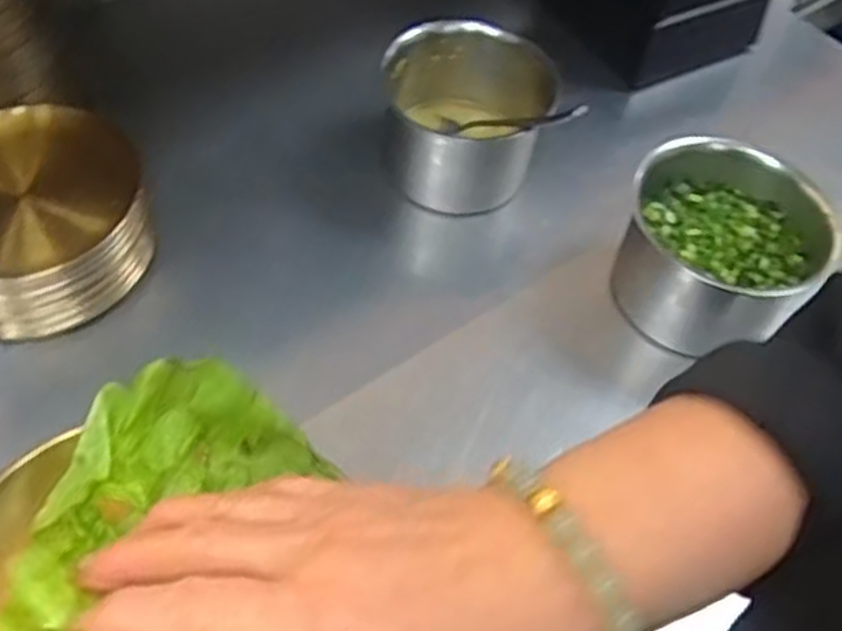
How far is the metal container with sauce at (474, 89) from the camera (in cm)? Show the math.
Opposite edges: (470, 20), (470, 215)
True span ≈ 15.6 cm
Span in the image = 215 − 20 = 195 px
Focal length ≈ 880 px
Distance from the camera = focal length × true span / span in the image = 880 × 15.6 / 195 = 70.4 cm
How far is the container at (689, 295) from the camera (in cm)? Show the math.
Opposite edges: (616, 251), (841, 249)
True span ≈ 15.9 cm
Span in the image = √((841 − 616)² + (251 − 249)²) = 225 px
Distance from the camera = focal length × true span / span in the image = 880 × 15.9 / 225 = 62.2 cm
